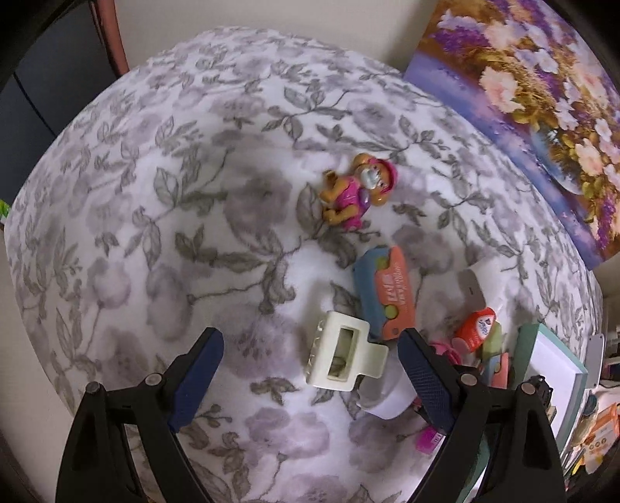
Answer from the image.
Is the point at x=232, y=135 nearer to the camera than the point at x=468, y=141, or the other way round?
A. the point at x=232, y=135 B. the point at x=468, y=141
A
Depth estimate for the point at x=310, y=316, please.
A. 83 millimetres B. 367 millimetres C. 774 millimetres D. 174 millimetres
D
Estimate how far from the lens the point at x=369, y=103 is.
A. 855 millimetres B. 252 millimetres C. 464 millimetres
B
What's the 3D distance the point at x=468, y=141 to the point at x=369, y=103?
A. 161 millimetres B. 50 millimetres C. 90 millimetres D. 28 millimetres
A
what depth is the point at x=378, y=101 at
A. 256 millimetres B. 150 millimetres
A
